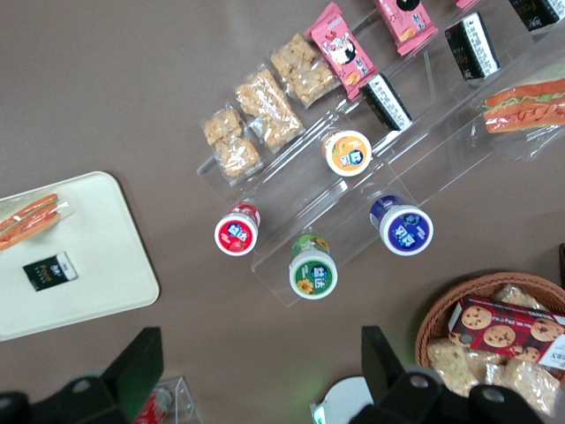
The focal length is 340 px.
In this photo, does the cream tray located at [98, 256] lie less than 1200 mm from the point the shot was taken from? Yes.
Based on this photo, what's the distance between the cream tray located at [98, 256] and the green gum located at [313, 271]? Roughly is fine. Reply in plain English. Estimated: 461 mm.
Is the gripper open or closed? It's open
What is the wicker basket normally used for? It is normally used for holding or carrying items such as food.
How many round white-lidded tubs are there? Four tubs
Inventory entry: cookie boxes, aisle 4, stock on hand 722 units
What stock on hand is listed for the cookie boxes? The listed stock on hand is 722 units.
